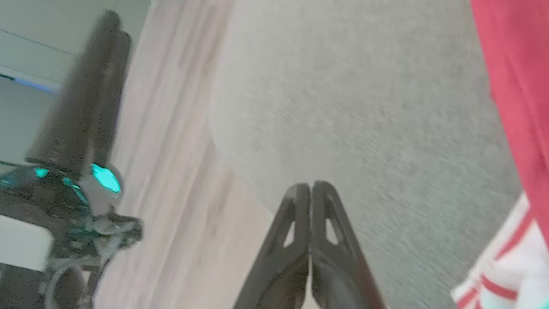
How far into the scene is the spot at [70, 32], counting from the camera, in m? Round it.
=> 2.55
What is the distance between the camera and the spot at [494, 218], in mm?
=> 139
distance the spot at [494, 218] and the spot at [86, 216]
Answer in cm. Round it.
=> 18
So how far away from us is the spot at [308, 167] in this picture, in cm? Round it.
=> 26
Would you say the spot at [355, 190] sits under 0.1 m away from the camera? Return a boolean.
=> False
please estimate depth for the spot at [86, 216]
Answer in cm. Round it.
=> 20
